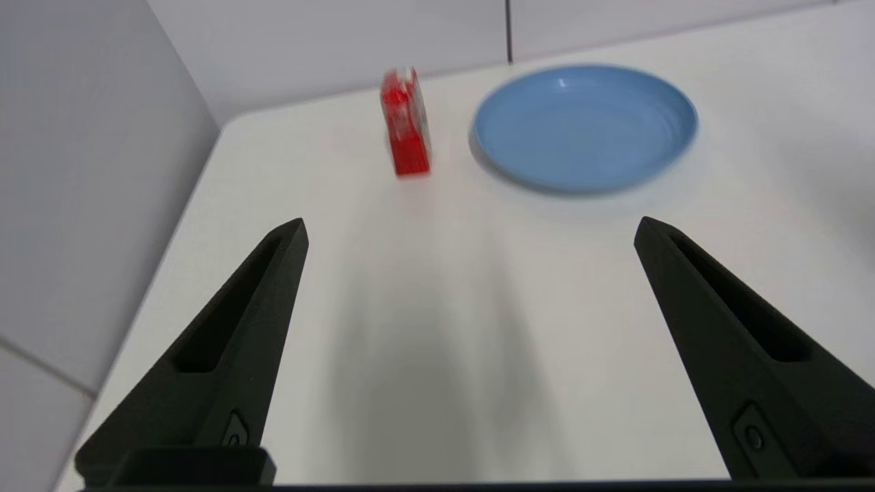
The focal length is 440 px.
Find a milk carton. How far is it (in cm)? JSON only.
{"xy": [407, 123], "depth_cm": 38.3}
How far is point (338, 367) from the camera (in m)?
0.29
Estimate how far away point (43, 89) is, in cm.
31.7
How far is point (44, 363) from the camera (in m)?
0.28
